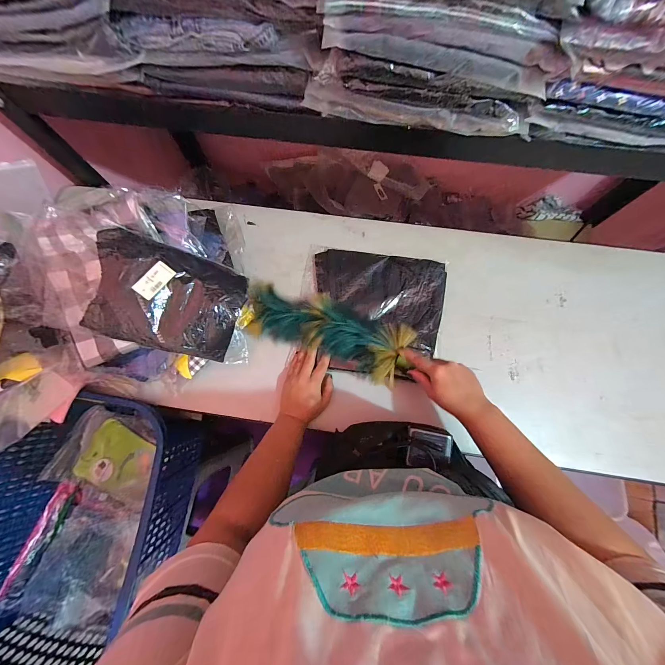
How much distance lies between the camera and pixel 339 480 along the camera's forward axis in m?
0.30

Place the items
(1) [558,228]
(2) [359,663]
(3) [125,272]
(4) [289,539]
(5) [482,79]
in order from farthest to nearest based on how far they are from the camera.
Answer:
(1) [558,228] → (3) [125,272] → (5) [482,79] → (4) [289,539] → (2) [359,663]

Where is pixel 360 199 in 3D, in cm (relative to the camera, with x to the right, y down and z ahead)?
(9.6, -46.0, 100.4)

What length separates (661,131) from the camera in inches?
15.26

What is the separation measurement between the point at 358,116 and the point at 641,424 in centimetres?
71.5

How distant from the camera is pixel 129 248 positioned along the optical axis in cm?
44.4

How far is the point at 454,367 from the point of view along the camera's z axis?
0.46m

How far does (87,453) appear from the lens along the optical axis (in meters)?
0.76

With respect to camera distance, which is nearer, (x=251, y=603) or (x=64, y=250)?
(x=251, y=603)

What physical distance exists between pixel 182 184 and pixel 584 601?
1271 millimetres

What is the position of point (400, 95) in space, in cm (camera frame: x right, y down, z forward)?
(9.2, -31.8, 38.9)

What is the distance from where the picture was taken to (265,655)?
155 mm

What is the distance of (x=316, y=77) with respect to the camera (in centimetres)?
38.2

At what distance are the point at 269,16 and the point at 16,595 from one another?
1166 mm

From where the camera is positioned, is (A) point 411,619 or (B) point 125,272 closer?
(A) point 411,619

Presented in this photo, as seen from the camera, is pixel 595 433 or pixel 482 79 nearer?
pixel 482 79

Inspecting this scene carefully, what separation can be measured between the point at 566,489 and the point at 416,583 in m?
0.26

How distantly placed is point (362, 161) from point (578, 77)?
677 millimetres

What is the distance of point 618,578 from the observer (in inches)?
7.07

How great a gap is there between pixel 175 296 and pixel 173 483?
402 millimetres

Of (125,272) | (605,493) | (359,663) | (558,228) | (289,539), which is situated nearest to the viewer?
(359,663)

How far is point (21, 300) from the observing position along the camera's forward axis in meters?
0.44

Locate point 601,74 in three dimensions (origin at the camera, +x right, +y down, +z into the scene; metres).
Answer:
(0.306, -0.294, 0.330)
